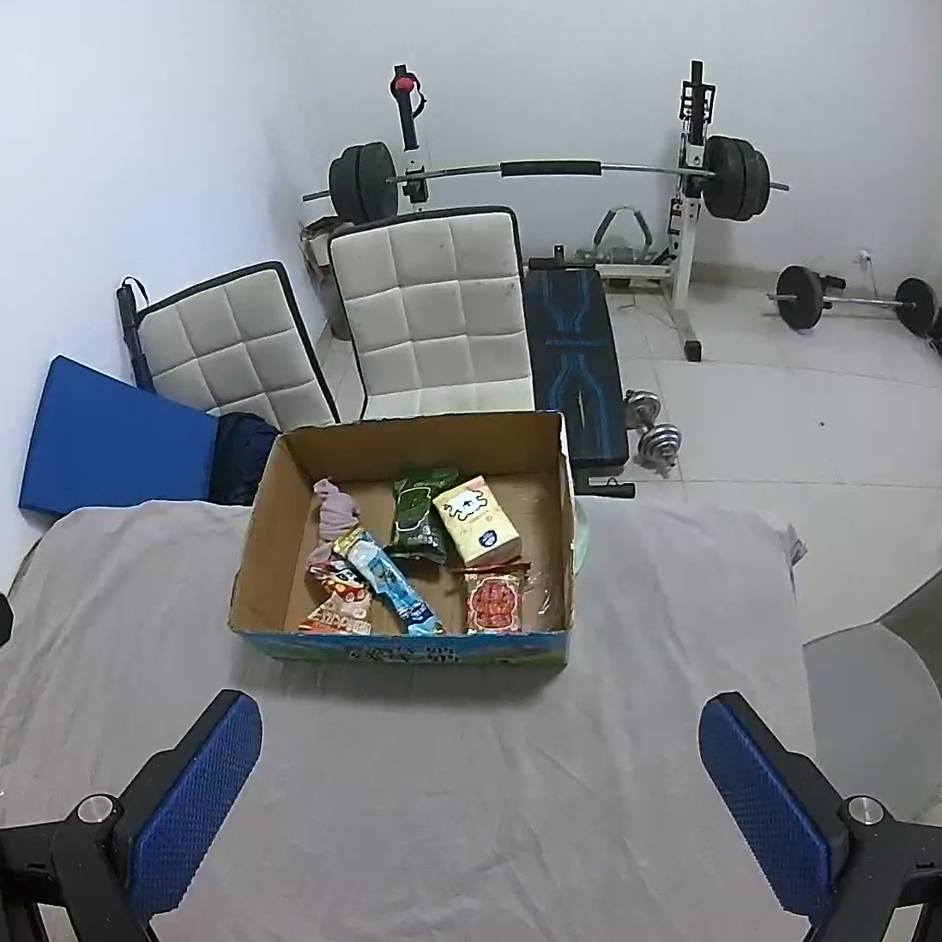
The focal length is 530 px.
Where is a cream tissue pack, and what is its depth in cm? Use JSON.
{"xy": [479, 520], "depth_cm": 54.0}
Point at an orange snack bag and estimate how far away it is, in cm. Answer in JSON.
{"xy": [341, 610], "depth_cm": 52.8}
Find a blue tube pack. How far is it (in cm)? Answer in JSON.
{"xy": [397, 593], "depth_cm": 54.6}
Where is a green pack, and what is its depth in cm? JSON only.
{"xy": [420, 511], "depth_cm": 56.4}
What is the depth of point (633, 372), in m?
1.686
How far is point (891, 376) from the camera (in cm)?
161.4
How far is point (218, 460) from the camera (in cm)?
99.9
